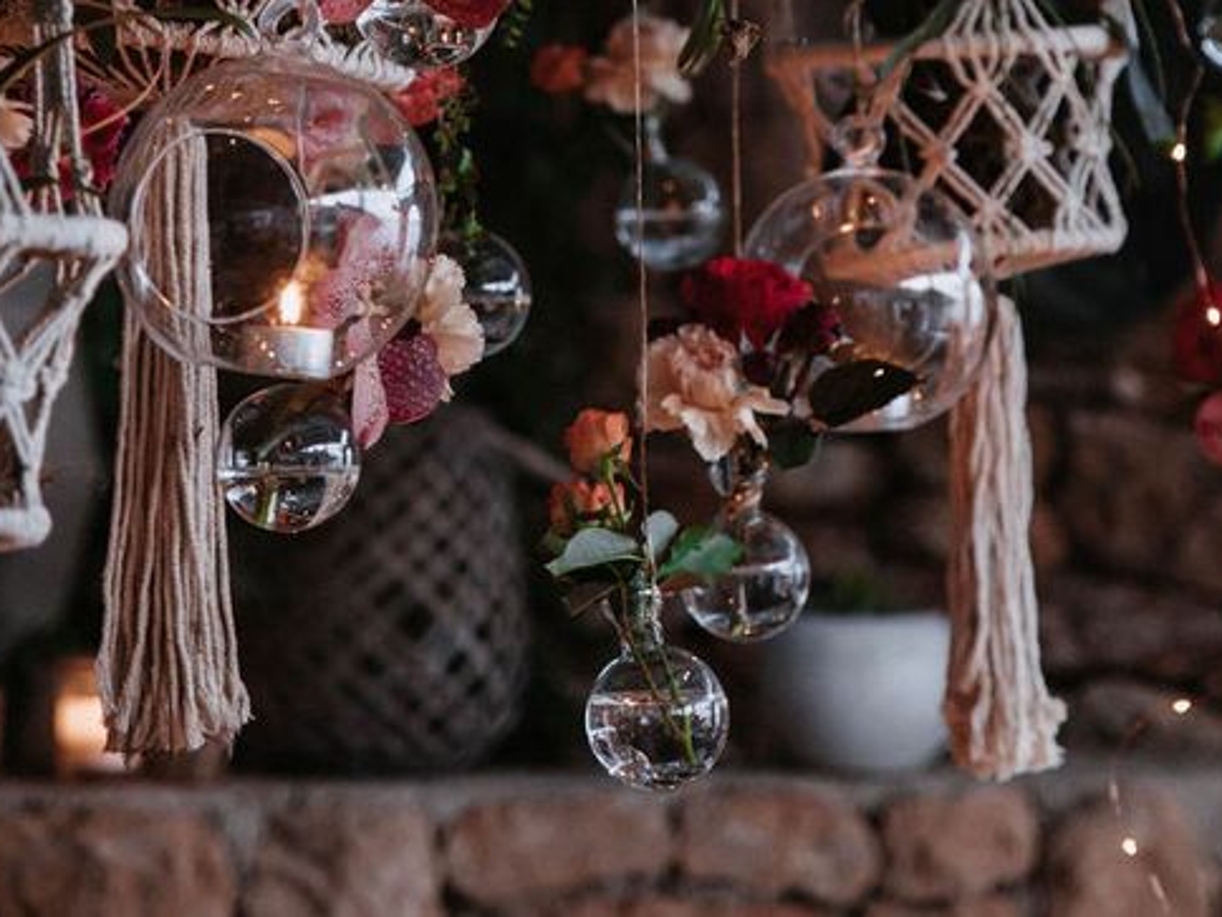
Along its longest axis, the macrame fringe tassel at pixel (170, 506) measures 0.26m.
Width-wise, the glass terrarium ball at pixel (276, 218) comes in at 0.13m.
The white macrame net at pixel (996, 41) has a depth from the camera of 2.11m.
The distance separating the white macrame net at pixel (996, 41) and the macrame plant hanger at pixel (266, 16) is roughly 0.52m.
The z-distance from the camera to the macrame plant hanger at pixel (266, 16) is 1.73m.
